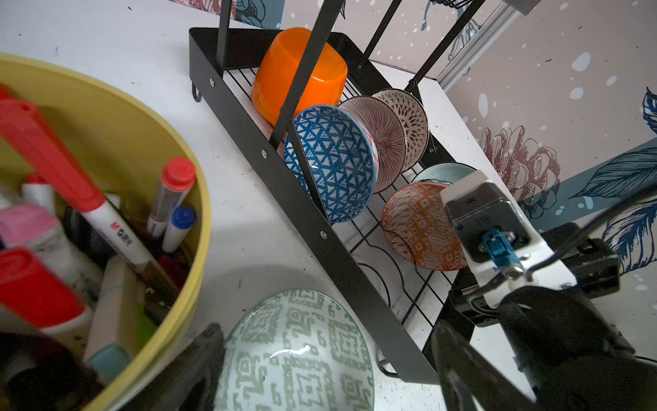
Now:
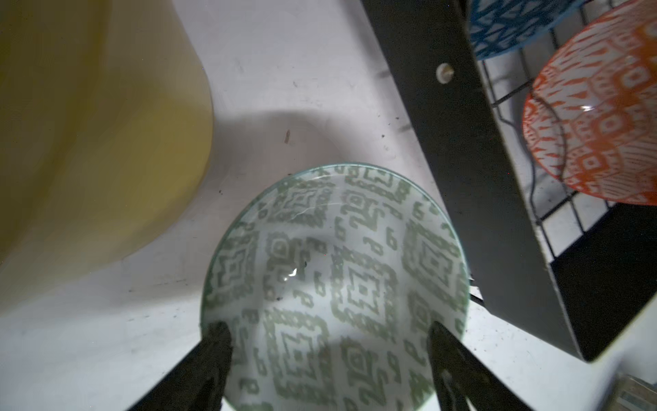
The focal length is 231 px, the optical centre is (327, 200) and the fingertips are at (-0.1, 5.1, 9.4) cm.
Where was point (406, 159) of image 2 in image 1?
[320, 280]
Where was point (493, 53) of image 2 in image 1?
[347, 219]
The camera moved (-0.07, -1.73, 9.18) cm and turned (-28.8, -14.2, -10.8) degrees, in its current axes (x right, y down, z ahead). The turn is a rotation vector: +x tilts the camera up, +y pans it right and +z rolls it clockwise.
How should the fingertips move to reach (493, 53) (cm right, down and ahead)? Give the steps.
Same point in image 1: (347, 219)
Lens distortion: small
Without the rotation = (347, 219) rotated by (28.8, 14.2, 10.8) degrees = (420, 105)
Shift in x = 420 - 493 = -73 px
Pixels from centre = 420 - 327 = 93 px
Depth = (focal length * move right - pixels from centre * move ahead) / shift = (231 * (-0.07) - 93 * 9.18) / (-73) = (-16.17 - 853.74) / (-73) = -869.91 / (-73) = 11.9 cm
Right of the camera ~ 8.6 cm
Down from the camera ~ -7.1 cm
From the fingertips = (right, down, depth) - fingertips = (8.6, -7.1, 11.9) - (-0.1, 5.1, 9.4) = (8.7, -12.2, 2.5) cm
Between the fingers? no
